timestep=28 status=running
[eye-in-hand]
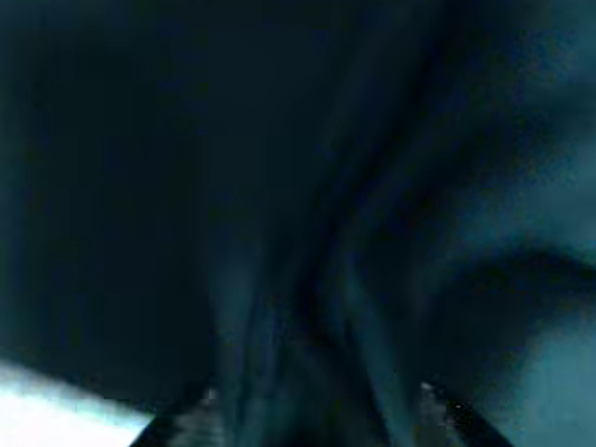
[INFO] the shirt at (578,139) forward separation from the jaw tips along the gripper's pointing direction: 4.0 centimetres
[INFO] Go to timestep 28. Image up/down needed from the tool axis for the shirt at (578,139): Up
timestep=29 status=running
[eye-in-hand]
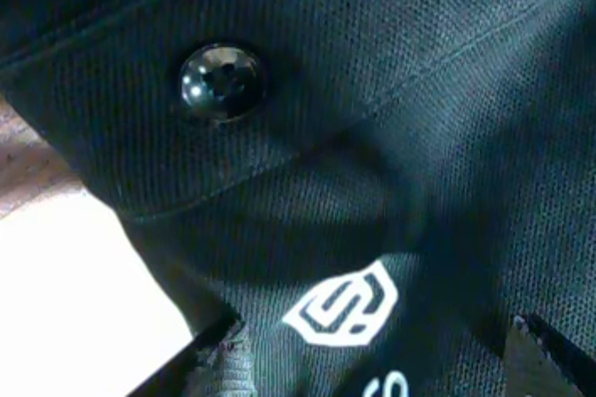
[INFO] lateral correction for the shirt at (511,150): Right
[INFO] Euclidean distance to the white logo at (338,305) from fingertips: 0.9 centimetres
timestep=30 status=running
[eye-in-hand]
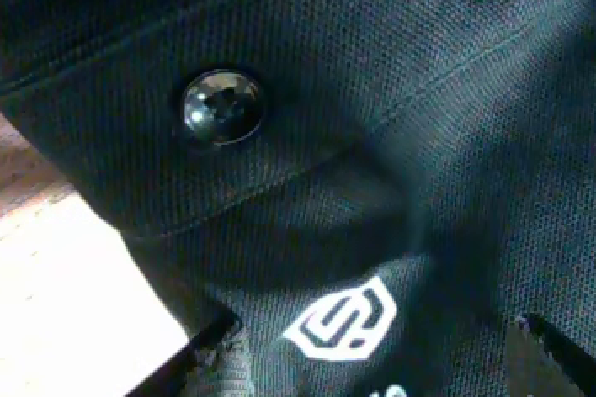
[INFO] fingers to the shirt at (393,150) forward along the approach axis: 1.1 centimetres
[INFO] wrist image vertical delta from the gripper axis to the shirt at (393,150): Up by 3.2 centimetres
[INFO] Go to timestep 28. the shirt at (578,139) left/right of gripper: Right
